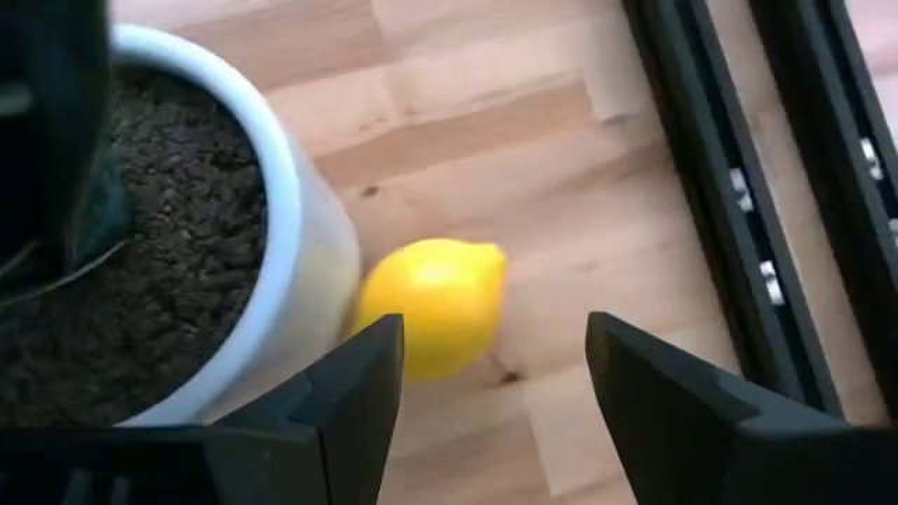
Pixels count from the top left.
Sideways distance, fingertips to the yellow lemon @ column 427, row 309, in inches? Count right as positive.
Answer: -0.8
Along the gripper's forward direction, how far do the fingertips have left to the yellow lemon @ column 427, row 309, in inches?
Answer: 1.0
